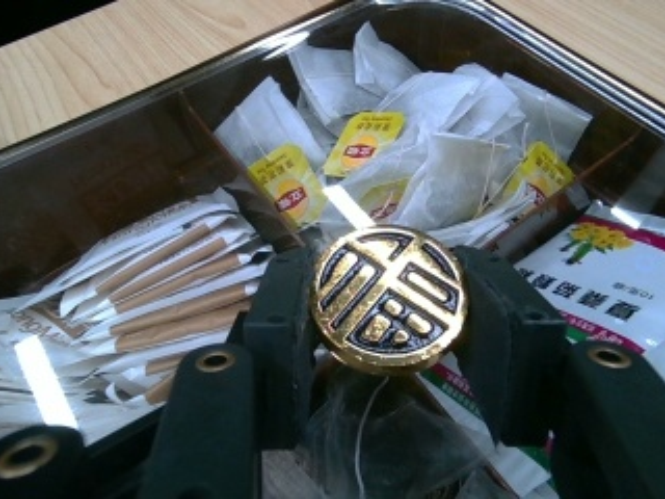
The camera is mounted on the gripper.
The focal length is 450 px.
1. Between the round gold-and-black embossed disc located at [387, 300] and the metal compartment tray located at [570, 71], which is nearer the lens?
The round gold-and-black embossed disc
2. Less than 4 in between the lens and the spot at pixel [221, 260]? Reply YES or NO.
NO
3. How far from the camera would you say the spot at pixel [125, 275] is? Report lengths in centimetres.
15.8 cm
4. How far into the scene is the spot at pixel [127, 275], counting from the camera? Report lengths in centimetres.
15.8 cm
